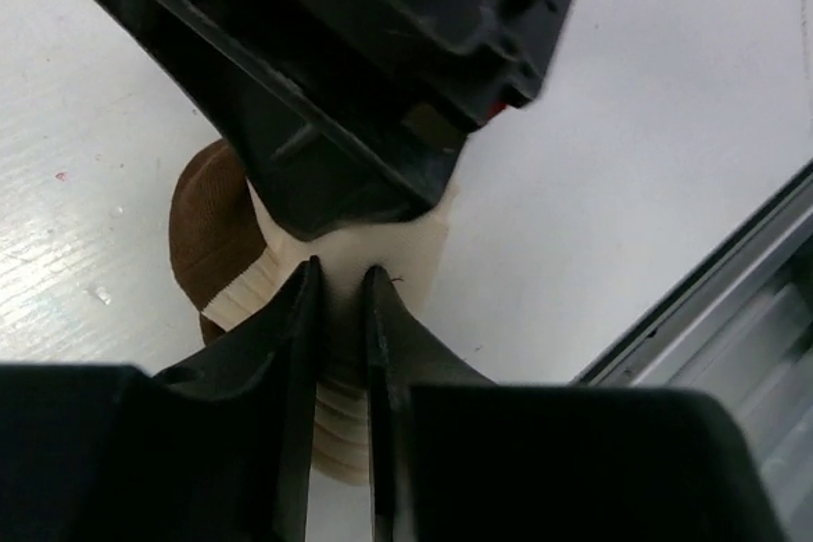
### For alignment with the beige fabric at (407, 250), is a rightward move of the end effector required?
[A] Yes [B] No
A

